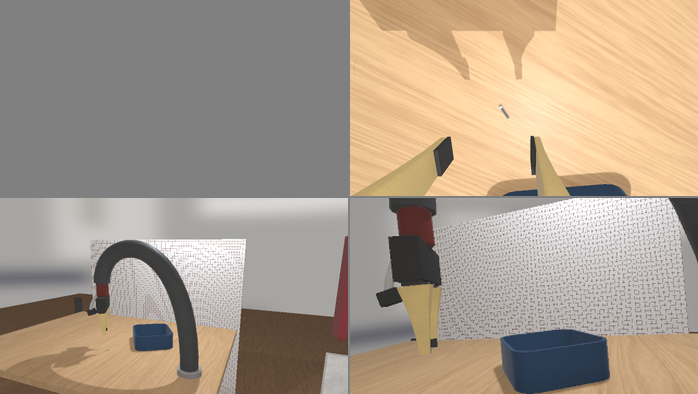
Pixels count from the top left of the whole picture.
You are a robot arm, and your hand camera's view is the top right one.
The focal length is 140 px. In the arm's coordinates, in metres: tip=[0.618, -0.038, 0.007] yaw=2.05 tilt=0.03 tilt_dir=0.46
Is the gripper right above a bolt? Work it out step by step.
Bolt: pixel (504, 111)
Going straight down, the gripper lands at: (506, 105)
Gap right in the image ≈ -0.001 m
Gap up in the image ≈ -0.007 m
Image right, in the arm's axes = (cos(yaw), sin(yaw)) = (cos(2.05), sin(2.05)) = (-0.461, 0.887)
Image up, in the arm's axes = (-sin(yaw), cos(yaw)) = (-0.887, -0.461)
Move = gap right × image right + gap up × image up = -0.001 × (-0.461, 0.887) + (-0.007) × (-0.887, -0.461) = (0.007, 0.002) m
New position = tip + move = (0.618, -0.038) + (0.007, 0.002) = (0.625, -0.036) m
Distance to move = √(0.007² + 0.002²) = 0.007 m
Lined up (within 0.02 m)? 0.007 < 0.02, so yes
